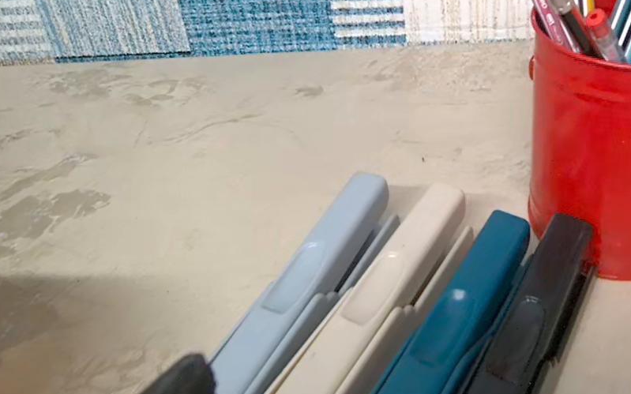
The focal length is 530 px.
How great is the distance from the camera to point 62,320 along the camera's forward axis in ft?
1.054

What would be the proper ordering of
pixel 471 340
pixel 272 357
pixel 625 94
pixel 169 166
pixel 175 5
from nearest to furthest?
pixel 625 94 < pixel 471 340 < pixel 272 357 < pixel 169 166 < pixel 175 5

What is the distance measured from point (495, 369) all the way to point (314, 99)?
10.80 inches

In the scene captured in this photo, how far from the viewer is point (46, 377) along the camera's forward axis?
298 millimetres

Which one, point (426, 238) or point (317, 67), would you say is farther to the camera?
point (317, 67)

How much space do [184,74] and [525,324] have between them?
380mm

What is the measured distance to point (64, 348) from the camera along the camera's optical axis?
307mm

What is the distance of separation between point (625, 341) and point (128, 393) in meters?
0.219

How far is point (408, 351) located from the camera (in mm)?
219

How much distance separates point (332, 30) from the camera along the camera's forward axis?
512 mm

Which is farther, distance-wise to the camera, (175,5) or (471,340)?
(175,5)

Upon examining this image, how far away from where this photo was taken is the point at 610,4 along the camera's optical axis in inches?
9.74

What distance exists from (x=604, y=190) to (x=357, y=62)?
0.282 m

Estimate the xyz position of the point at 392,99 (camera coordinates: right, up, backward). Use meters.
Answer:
(0.060, 0.070, -0.411)

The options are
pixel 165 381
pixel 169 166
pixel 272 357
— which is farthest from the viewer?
pixel 169 166

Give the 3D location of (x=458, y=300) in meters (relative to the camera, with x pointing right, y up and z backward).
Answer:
(0.060, -0.040, -0.226)

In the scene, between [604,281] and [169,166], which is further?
[169,166]

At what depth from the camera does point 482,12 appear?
1.515ft

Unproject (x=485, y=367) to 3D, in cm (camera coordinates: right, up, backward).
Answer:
(6.4, -5.9, -20.3)

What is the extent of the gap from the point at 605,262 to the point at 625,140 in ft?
0.226

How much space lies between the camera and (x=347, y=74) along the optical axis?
452mm

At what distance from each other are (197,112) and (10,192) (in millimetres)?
117

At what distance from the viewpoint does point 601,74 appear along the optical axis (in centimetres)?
19.1
